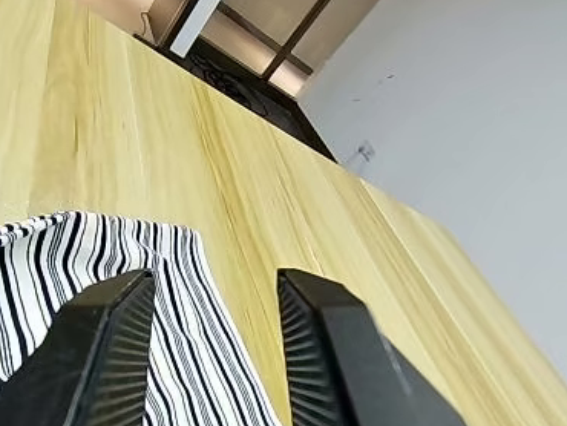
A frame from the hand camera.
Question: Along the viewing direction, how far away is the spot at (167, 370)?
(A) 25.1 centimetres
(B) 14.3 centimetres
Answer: (A) 25.1 centimetres

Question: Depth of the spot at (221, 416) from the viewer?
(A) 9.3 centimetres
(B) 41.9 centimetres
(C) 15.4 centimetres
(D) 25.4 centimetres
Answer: (D) 25.4 centimetres

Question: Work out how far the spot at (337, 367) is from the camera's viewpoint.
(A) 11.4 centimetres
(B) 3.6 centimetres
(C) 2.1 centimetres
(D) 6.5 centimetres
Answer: (D) 6.5 centimetres

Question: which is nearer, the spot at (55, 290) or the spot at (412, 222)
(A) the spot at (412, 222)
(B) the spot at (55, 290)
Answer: (B) the spot at (55, 290)

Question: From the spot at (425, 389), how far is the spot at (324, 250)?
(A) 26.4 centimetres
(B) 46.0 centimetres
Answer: (B) 46.0 centimetres

